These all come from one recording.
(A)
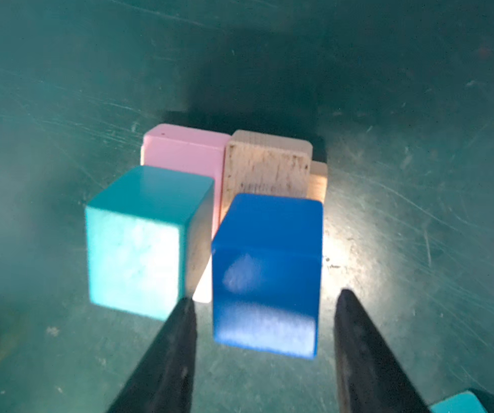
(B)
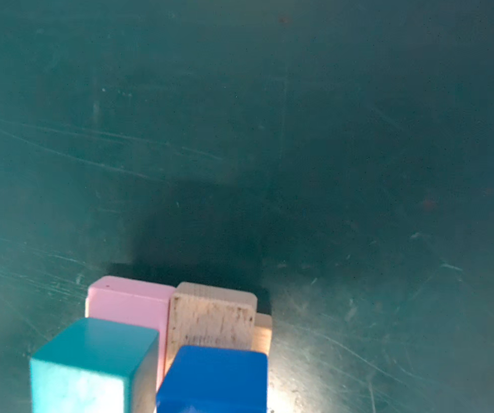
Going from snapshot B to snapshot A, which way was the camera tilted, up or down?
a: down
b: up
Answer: a
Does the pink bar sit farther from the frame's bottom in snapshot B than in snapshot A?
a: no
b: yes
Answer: a
